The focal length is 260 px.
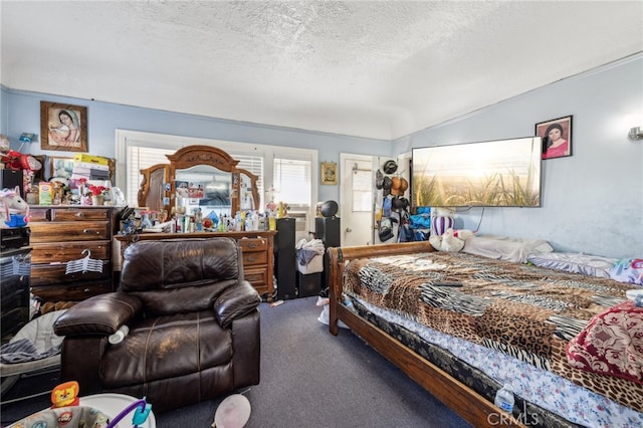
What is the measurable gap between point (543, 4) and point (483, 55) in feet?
2.26

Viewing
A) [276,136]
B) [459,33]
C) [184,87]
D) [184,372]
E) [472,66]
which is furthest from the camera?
[276,136]

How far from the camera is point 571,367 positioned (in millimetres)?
978

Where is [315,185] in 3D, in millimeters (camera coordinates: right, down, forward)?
(-94, -488, 4387)

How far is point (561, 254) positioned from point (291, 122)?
3.76m

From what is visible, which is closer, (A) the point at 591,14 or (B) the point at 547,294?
(B) the point at 547,294

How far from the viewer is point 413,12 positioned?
6.75 ft

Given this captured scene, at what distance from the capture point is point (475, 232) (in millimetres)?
3451

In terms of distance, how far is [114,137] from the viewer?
10.8 feet

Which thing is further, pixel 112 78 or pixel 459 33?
pixel 112 78

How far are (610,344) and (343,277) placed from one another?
70.4 inches

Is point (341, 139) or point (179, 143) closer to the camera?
point (179, 143)

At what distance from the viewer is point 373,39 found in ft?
7.86

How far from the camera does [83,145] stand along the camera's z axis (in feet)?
10.4

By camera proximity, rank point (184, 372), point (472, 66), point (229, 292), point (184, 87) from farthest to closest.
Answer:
1. point (184, 87)
2. point (472, 66)
3. point (229, 292)
4. point (184, 372)

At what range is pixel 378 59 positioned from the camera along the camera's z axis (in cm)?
273

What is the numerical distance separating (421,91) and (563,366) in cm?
338

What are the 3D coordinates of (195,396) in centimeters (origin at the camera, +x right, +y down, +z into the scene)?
(-75, 109, 154)

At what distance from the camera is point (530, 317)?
3.89 ft

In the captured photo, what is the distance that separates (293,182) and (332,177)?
708 millimetres

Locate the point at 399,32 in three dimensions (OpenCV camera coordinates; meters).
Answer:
(0.70, -1.62, 2.30)

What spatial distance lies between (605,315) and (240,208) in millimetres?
3704

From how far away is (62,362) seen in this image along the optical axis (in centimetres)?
138
